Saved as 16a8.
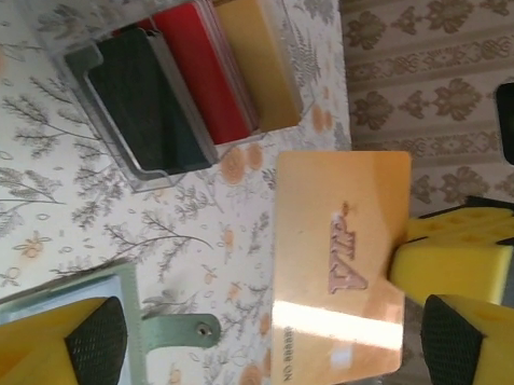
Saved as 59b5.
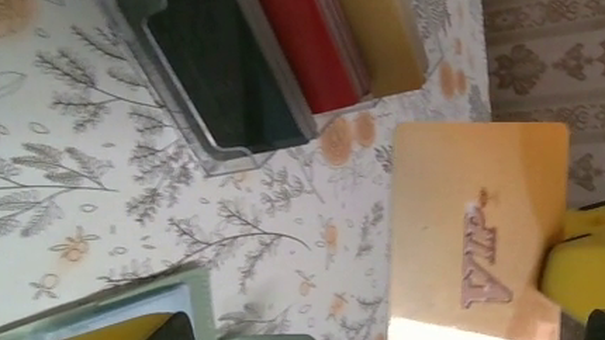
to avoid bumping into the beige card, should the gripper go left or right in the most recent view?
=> Left.
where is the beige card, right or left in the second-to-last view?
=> Right.
